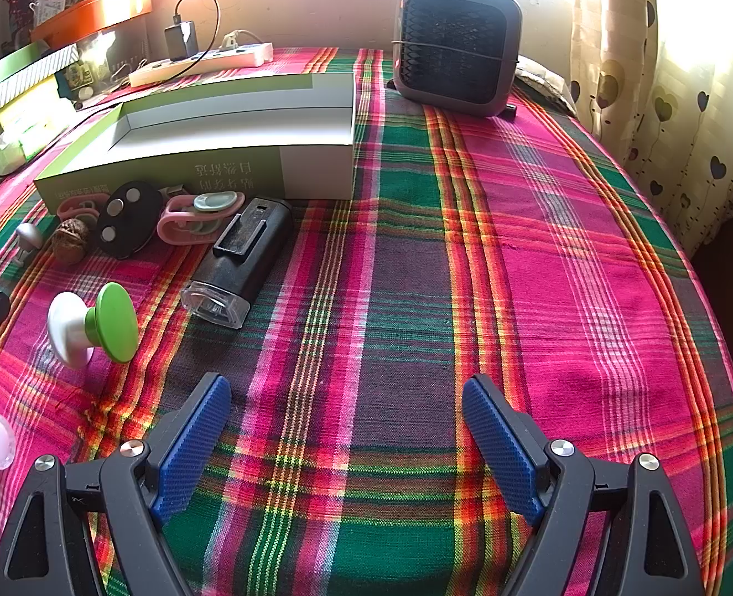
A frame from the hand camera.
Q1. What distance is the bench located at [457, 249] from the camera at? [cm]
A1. The depth is 16.6 centimetres.

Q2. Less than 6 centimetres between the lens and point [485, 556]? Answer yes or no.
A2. no

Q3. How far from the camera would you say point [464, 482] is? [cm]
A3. Looks like 9.8 centimetres.

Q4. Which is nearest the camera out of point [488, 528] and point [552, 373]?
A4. The nearer one is point [488, 528].

